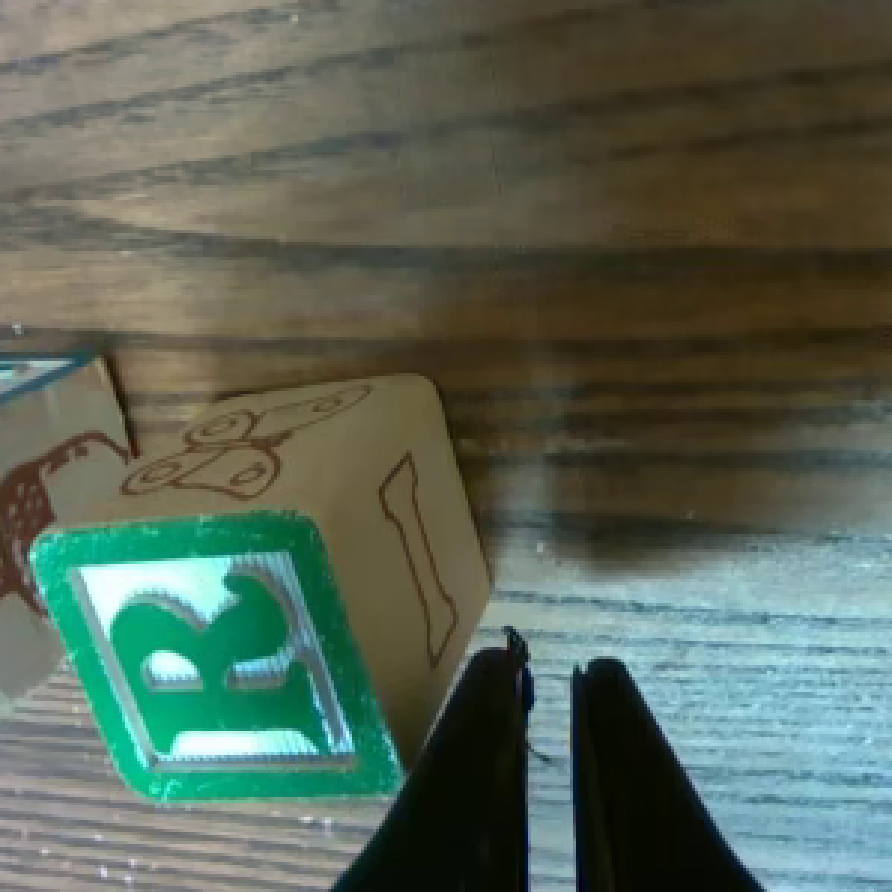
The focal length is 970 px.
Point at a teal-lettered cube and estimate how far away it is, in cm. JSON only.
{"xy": [264, 592], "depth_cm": 8.1}
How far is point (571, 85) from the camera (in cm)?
9.4
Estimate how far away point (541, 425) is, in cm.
10.6
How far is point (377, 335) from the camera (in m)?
0.106
